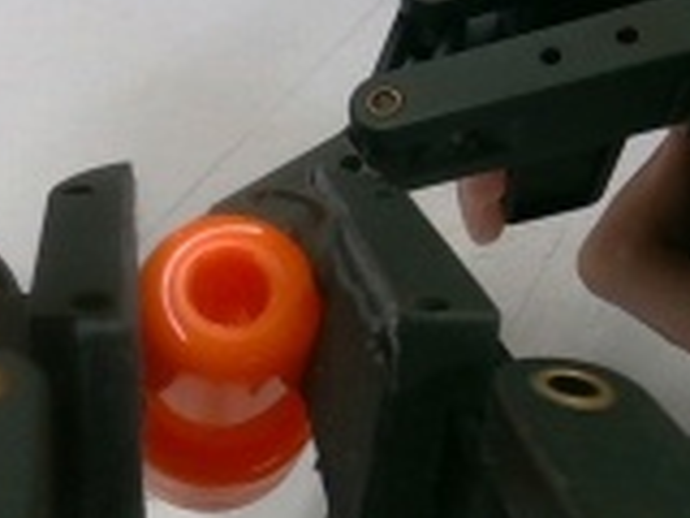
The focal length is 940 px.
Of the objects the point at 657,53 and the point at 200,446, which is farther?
the point at 657,53

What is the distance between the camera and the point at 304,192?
122 mm

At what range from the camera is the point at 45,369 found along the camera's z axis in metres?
0.083

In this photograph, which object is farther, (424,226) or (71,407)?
(424,226)

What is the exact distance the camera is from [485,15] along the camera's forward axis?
0.154m

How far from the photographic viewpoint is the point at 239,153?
27.5cm

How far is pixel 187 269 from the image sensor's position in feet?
0.346

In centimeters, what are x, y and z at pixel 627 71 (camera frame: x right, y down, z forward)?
(3.8, -2.6, 14.4)

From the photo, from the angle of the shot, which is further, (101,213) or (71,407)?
(101,213)

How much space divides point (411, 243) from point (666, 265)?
10.7cm

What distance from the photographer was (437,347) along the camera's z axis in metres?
0.089

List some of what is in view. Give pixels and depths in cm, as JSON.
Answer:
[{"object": "knob-shaped handle", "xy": [226, 325], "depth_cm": 10.5}]

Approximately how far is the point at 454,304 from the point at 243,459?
1.38 inches

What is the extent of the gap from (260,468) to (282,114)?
19.4cm

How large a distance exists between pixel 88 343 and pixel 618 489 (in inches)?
1.77

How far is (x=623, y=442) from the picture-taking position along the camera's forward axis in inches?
3.03

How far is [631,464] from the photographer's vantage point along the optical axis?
0.074 metres

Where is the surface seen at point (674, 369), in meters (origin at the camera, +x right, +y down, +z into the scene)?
(0.086, 0.030, 0.271)
